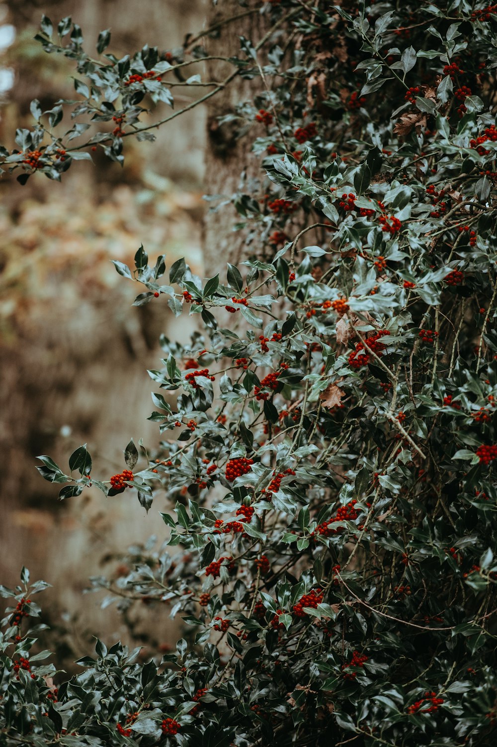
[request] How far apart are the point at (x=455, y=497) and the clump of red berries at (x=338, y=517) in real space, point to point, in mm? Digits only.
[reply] 196
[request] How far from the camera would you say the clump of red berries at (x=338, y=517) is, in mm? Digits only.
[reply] 1192
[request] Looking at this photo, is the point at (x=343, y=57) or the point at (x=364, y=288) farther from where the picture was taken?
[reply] point at (x=343, y=57)
